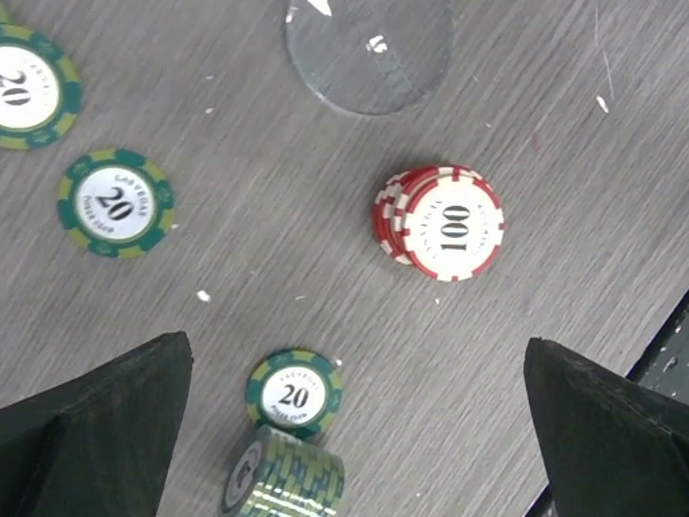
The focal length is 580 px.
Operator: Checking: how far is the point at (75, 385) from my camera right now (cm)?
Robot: about 10.6 cm
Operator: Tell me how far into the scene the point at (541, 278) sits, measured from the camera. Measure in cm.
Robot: about 25.7 cm
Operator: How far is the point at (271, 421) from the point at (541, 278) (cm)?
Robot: about 13.4 cm
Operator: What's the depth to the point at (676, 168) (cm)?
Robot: about 26.1 cm
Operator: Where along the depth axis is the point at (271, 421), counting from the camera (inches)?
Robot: about 9.5 in
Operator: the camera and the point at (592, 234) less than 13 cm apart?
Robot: nope
